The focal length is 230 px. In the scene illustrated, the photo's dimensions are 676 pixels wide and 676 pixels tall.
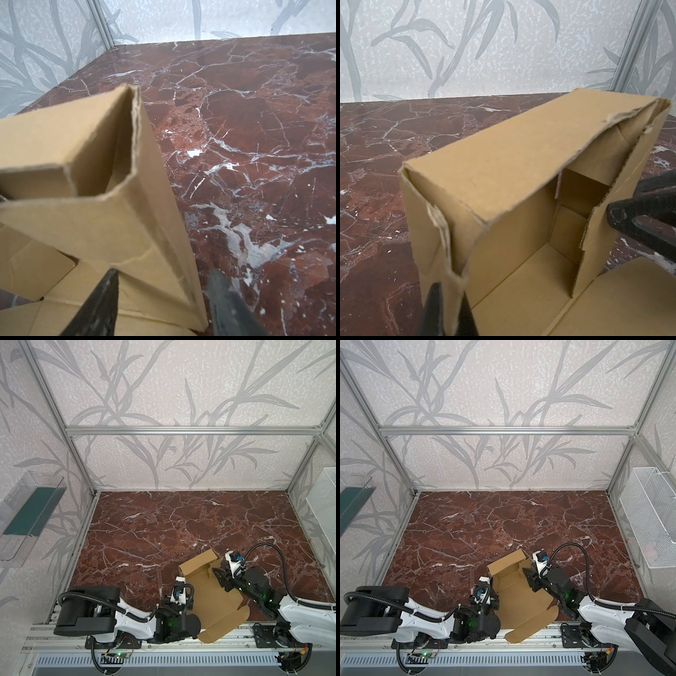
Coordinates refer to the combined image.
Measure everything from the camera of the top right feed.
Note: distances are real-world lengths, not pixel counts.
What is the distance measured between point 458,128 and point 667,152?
0.391m

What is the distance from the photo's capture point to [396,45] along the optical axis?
53.1cm

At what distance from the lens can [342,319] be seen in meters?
0.157

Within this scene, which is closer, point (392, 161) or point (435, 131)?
point (392, 161)

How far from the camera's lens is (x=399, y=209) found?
0.262 m

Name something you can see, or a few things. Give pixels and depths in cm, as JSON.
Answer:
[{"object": "back wall", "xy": [442, 38], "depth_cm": 57.2}]

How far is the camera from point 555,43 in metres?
0.709

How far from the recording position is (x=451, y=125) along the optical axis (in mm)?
479

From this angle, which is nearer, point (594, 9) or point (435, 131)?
point (435, 131)

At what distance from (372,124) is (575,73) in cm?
63.1

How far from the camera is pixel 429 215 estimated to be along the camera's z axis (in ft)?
0.241

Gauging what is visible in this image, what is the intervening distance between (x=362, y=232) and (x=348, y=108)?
1.312ft

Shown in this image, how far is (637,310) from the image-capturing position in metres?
0.225

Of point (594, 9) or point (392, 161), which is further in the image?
point (594, 9)

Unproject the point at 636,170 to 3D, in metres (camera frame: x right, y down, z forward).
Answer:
(0.082, 0.002, 0.179)

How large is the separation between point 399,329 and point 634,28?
0.897 meters

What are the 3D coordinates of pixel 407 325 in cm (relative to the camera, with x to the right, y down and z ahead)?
(-8.1, 12.0, 16.9)

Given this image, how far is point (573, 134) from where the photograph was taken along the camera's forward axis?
12.6 cm
